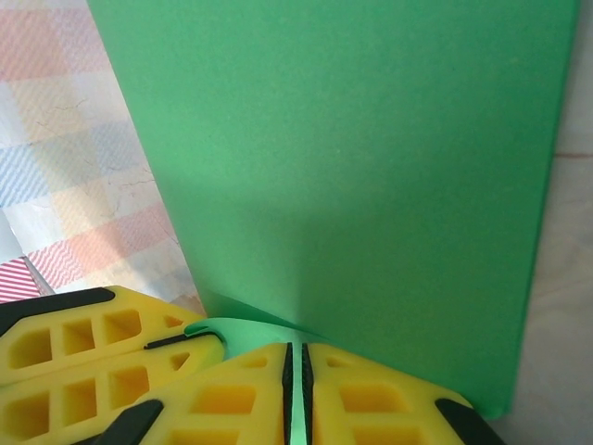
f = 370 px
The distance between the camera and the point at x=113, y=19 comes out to 8.5 cm.
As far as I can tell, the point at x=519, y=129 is 4.2 cm from the camera.
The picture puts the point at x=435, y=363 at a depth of 6.5 cm.
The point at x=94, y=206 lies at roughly 18.1 cm from the camera.
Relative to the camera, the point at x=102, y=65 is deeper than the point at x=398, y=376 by 4.2 cm.
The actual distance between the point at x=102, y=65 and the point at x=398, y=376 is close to 12.0 cm.
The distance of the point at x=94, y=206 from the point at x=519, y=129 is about 18.7 cm.
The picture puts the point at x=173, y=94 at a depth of 8.4 cm.
